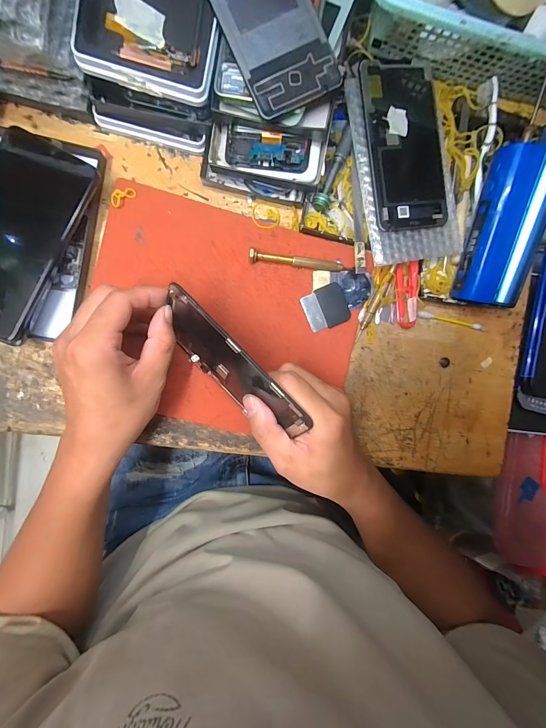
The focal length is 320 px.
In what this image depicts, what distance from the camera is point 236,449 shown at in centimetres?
31.3

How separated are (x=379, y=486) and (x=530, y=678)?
0.18 metres

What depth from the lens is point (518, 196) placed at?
0.27 metres

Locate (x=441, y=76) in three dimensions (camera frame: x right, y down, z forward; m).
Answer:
(0.159, -0.270, 0.300)

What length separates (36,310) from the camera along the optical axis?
273 mm

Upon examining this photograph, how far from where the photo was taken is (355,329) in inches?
12.47

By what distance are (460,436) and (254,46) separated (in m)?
0.39

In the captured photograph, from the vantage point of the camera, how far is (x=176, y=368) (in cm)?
30.0

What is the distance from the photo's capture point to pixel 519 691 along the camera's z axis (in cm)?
24.0

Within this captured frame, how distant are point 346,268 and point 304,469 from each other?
18.7 centimetres

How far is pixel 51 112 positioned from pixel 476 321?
1.474 feet

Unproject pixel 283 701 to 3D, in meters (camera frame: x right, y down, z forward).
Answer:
(0.006, 0.200, 0.190)

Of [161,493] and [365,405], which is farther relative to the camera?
[161,493]

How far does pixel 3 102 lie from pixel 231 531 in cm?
44.9

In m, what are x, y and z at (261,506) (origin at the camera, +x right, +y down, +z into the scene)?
(-0.014, 0.162, 0.362)

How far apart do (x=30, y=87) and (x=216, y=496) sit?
428 mm

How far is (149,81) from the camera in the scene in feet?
0.80

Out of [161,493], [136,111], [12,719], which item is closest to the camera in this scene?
[12,719]

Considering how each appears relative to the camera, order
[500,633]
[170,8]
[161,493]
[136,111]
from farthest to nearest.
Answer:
1. [161,493]
2. [500,633]
3. [136,111]
4. [170,8]

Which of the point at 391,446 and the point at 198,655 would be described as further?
the point at 391,446

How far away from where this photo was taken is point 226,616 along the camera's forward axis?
9.61 inches

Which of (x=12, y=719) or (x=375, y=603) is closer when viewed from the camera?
(x=12, y=719)

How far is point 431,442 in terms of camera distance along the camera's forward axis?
332 millimetres
